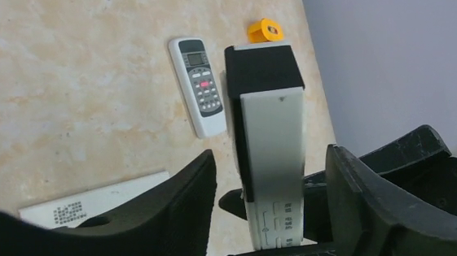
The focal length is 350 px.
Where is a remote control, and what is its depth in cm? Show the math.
Location: (186, 47)
Edges: (183, 38), (214, 134)
Size in the image = sqrt((214 - 183)^2 + (134 - 38)^2) = 101 px
Actual size: about 13.2 cm
Depth = focal length * actual size / size in the image = 350 * 13.2 / 101 = 45.7 cm
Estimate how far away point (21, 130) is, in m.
0.296
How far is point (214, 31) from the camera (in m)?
0.532
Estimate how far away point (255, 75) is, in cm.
11.5
